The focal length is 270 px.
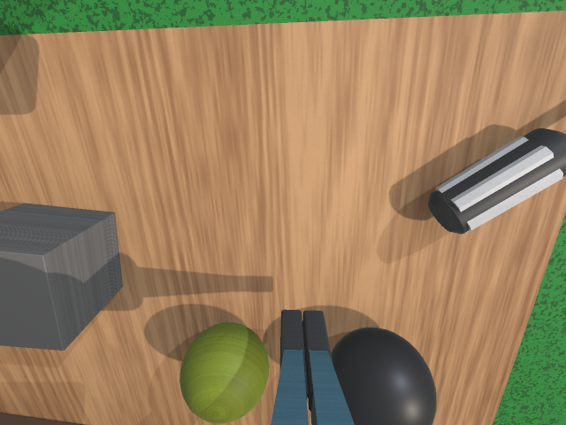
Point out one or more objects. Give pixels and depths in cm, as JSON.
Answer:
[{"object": "screwdriver", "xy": [500, 181], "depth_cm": 10.2}, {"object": "ball", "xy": [224, 373], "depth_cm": 11.6}, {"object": "cube", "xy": [55, 273], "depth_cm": 9.6}]

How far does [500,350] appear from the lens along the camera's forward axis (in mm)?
159

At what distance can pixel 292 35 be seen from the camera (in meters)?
0.104

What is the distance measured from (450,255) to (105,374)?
0.209 m

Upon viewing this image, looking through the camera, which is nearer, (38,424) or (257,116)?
(257,116)

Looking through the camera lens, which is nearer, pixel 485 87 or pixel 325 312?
pixel 485 87

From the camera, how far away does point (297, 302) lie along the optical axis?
0.147m

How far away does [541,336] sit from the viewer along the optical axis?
0.511 ft

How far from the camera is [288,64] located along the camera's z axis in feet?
0.352

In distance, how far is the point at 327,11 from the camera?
3.99 inches

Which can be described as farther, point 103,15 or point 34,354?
point 34,354

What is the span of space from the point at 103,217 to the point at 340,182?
108 mm

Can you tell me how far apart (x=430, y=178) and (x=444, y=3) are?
6.7 centimetres

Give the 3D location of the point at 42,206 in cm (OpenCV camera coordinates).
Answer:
(-11.1, -0.3, 12.5)

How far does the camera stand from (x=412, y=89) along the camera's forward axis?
0.111m

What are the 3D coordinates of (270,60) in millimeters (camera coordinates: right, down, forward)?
(-5, -60, 107)

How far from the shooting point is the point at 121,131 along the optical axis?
0.380 feet

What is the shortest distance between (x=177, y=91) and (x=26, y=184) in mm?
83
